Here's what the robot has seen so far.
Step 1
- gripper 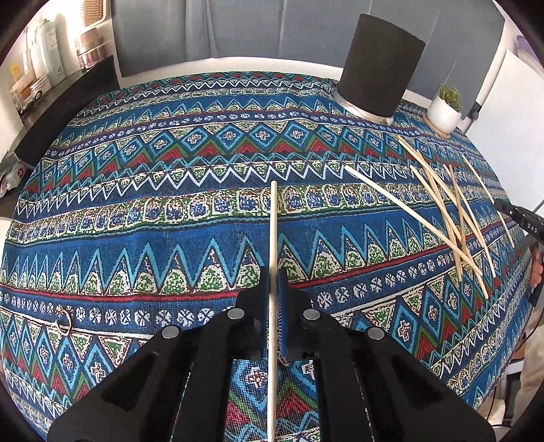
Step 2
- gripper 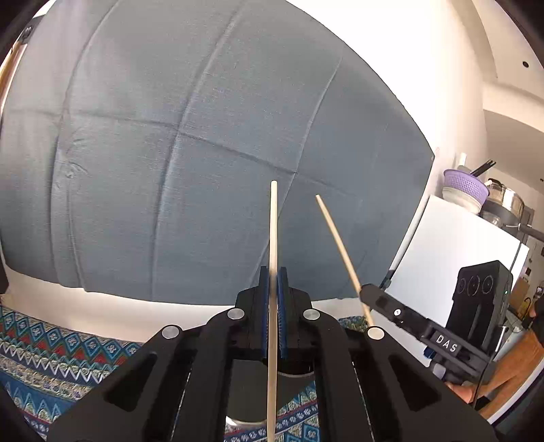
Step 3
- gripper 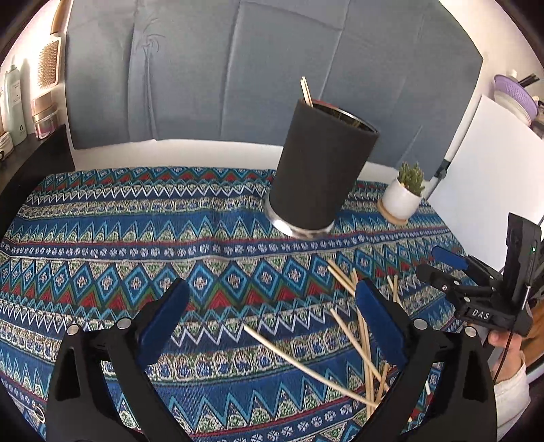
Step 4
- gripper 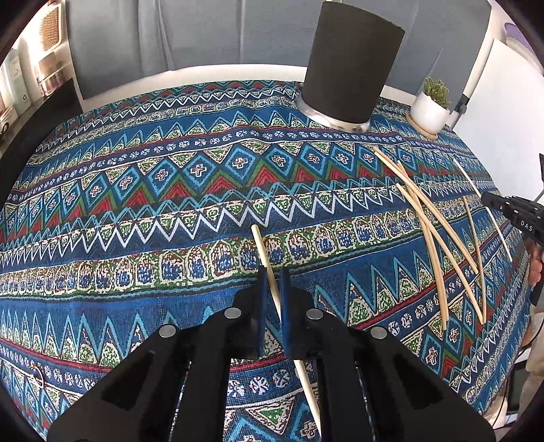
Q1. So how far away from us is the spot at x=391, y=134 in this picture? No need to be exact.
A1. 10 in.

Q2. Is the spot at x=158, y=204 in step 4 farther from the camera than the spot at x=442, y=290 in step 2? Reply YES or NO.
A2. NO.

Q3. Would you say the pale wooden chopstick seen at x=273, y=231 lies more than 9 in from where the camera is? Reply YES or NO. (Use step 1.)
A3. NO.

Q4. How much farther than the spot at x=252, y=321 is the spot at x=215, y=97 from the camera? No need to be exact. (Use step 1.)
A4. 7 in.

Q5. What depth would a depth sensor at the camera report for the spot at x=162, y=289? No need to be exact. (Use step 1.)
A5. 5 in.

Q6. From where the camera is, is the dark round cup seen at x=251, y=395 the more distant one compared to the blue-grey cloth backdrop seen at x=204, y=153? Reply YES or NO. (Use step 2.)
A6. NO.

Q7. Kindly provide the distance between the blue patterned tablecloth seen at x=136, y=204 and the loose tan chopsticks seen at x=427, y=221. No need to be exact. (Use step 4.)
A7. 11 in.

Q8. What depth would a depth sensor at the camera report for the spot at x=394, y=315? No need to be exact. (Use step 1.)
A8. 5 in.

